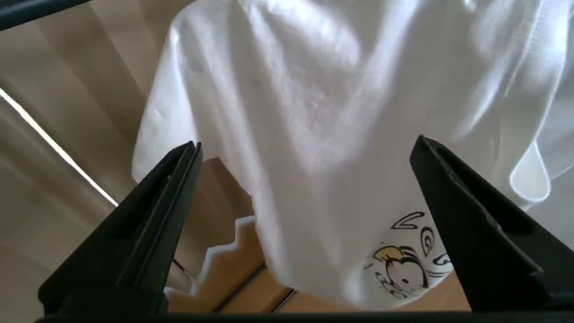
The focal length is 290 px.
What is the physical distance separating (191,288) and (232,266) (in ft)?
0.613

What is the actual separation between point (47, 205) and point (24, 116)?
23.9 centimetres

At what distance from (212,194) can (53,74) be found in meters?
0.630

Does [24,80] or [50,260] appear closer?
[24,80]

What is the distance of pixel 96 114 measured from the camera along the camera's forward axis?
593mm

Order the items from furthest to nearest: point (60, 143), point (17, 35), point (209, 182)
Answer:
point (209, 182) > point (60, 143) > point (17, 35)

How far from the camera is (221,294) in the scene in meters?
1.185

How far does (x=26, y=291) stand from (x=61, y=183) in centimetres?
32.0

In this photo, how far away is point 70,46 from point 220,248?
102.2 cm

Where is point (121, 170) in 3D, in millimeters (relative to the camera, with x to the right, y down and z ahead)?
(-398, 24, 715)

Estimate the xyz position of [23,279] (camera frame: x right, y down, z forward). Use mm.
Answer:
(-618, 283, 691)

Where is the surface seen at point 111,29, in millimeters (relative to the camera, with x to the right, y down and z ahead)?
(-305, -235, 516)

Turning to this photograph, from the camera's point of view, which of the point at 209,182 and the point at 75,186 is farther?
the point at 209,182

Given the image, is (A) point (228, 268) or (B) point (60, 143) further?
(A) point (228, 268)

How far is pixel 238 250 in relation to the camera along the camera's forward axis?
1.303 metres

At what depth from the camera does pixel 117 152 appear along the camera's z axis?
2.238 feet

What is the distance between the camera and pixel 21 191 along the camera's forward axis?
59.0cm

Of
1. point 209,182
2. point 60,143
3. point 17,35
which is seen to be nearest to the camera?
point 17,35

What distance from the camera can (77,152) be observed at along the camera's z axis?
2.007 feet

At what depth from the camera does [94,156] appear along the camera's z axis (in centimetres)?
64.4

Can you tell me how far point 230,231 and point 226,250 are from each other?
0.089 metres

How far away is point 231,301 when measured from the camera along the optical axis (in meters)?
1.163

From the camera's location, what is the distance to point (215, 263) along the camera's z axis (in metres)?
1.277
